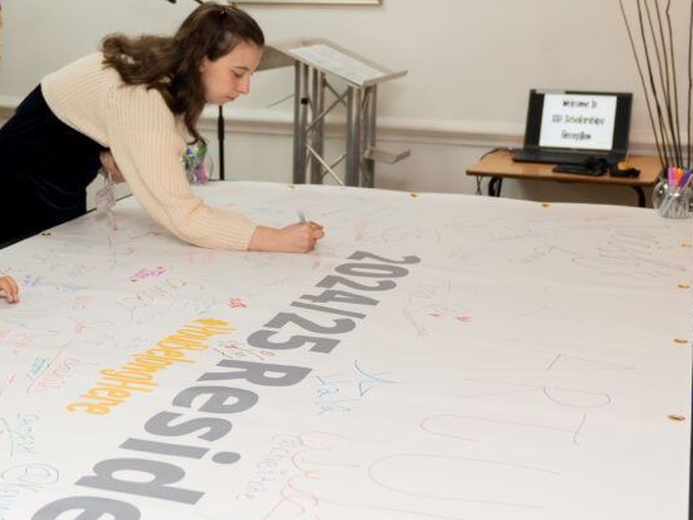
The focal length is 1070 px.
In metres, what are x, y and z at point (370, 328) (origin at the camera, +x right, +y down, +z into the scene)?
(0.04, 0.11, 1.75)

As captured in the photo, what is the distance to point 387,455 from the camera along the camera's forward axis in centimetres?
125

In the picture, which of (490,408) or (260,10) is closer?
(490,408)

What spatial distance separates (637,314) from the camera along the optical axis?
188cm

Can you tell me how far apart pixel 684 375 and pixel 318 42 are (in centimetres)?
250

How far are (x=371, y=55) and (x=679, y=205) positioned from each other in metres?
1.71

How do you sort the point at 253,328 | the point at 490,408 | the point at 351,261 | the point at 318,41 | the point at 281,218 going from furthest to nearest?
1. the point at 318,41
2. the point at 281,218
3. the point at 351,261
4. the point at 253,328
5. the point at 490,408

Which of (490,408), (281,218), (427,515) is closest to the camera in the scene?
(427,515)

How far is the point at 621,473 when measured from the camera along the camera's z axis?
1.24 m

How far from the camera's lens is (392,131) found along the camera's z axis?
13.5 ft

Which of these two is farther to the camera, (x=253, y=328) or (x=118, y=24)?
(x=118, y=24)

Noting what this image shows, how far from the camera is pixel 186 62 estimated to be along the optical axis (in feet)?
7.22

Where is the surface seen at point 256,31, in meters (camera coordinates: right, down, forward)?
(-0.19, -0.49, 2.27)

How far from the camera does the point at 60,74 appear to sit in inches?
93.0

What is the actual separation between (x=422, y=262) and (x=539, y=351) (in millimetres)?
578

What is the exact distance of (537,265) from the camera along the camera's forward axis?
2208mm

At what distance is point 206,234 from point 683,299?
3.11ft

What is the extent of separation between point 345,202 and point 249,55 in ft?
2.19

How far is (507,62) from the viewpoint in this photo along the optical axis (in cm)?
395

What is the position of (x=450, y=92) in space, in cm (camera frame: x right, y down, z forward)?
(39, -64, 404)

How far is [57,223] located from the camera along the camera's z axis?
2.52 m

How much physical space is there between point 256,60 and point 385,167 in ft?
6.51

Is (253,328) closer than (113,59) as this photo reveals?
Yes
